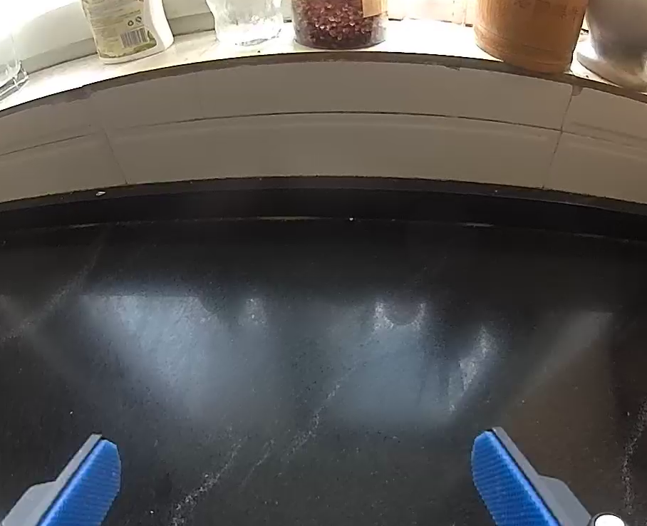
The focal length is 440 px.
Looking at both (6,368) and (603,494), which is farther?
(6,368)

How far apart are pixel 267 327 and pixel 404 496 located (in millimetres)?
181

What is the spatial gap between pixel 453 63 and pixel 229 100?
198 millimetres

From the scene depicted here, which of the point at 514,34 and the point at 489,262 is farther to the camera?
the point at 489,262

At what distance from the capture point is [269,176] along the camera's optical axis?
1.455 ft

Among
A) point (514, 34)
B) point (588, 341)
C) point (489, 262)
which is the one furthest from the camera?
point (489, 262)

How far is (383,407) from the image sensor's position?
0.321 metres

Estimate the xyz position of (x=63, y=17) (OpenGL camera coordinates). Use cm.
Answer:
(-27.5, 28.3, -36.7)

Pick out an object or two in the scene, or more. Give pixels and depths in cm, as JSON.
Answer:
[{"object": "black countertop", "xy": [296, 391], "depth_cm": 33.2}, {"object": "windowsill", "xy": [277, 48], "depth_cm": 34.4}]

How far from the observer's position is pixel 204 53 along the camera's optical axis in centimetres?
35.7

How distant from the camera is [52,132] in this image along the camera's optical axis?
39.7 cm

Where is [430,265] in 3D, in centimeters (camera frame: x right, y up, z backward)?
(10.2, -0.1, -41.1)

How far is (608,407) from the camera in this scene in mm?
307

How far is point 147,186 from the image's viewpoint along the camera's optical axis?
45.4 centimetres

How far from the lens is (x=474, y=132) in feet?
1.254

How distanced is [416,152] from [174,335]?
28.1 cm

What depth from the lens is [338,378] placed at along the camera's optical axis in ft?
1.114

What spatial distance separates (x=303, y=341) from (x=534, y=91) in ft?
0.992
